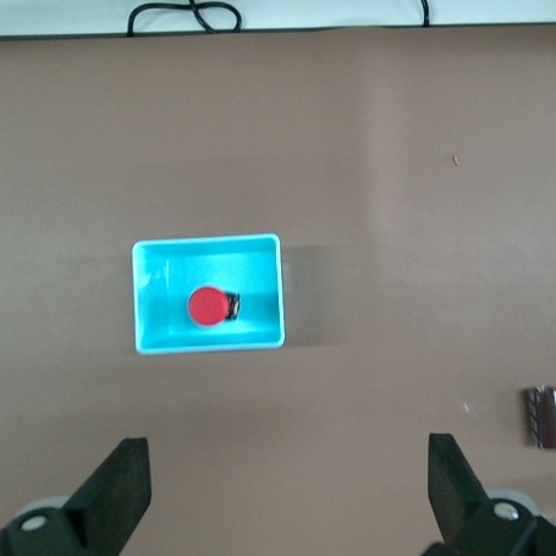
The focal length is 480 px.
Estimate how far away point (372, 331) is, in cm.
52.3
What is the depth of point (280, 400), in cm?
52.0
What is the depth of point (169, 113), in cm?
53.9
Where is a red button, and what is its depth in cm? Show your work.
Pixel: (210, 304)
Edge pixels: (188, 306), (229, 306)
Size in pixels = 229 - 188 = 41 px
Physical size: about 3.8 cm
Distance = focal length * physical size / size in pixels = 480 * 3.8 / 41 = 44.5 cm
